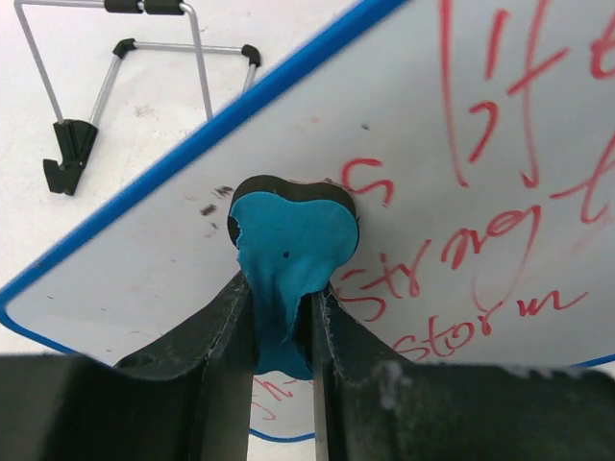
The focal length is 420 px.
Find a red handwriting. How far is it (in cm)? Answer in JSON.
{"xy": [460, 245], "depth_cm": 14.4}
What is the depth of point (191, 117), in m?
0.39
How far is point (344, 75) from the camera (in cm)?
10.5
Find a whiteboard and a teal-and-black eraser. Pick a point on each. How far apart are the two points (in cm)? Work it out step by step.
Whiteboard: at (374, 96), depth ≈ 10.7 cm
Teal-and-black eraser: at (291, 230), depth ≈ 12.2 cm
Gap across the image ≈ 4.1 cm
Depth gap = 12.2 - 10.7 = 1.5 cm
Distance = sqrt(gap across the image^2 + depth gap^2) = sqrt(4.1^2 + 1.5^2) = 4.4 cm
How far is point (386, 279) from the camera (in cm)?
15.9
